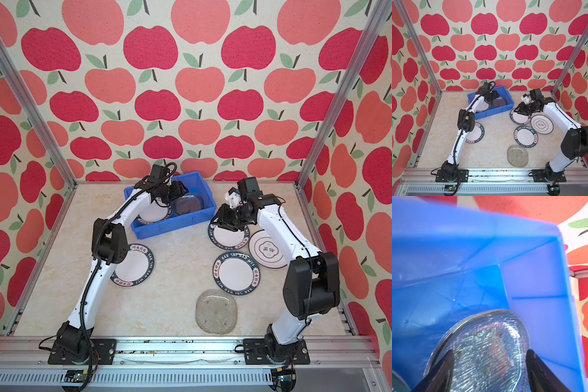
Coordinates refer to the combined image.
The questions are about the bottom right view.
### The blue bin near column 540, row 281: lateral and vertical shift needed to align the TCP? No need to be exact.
Right by 7 centimetres / up by 3 centimetres.

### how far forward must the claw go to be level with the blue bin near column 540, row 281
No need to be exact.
Roughly 7 centimetres.

